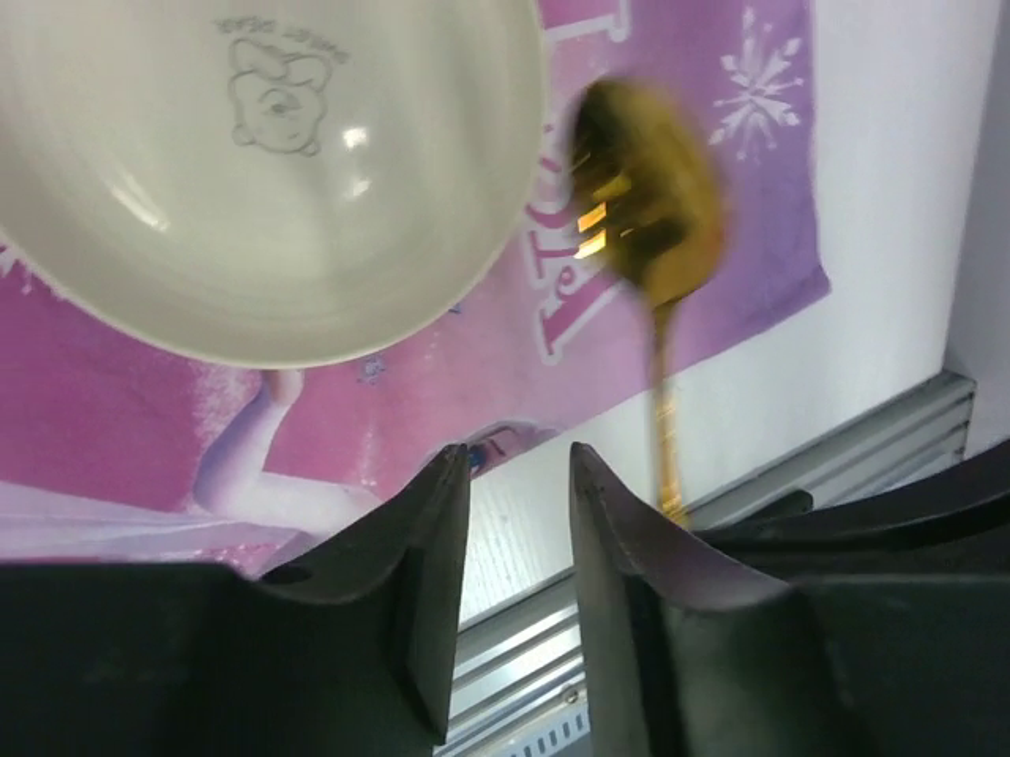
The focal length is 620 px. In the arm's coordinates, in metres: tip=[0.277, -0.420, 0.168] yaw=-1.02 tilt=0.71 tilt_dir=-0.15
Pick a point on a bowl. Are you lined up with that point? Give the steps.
Bowl: pixel (270, 158)
Going straight down, the gripper lands at: (374, 338)
Gap right in the image ≈ -0.029 m
Gap up in the image ≈ 0.069 m
Image right, in the arm's axes = (cos(yaw), sin(yaw)) = (cos(-1.02), sin(-1.02)) = (0.523, -0.852)
Image up, in the arm's axes = (-sin(yaw), cos(yaw)) = (0.852, 0.523)
Move = gap right · image right + gap up · image up = -0.029 · (0.523, -0.852) + 0.069 · (0.852, 0.523) = (0.044, 0.061) m
Target = tip + move = (0.277, -0.420) + (0.044, 0.061) = (0.321, -0.359) m
Length of the move = √(0.044² + 0.061²) = 0.075 m
Lined up (within 0.02 m)? 0.075 ≥ 0.02, so no
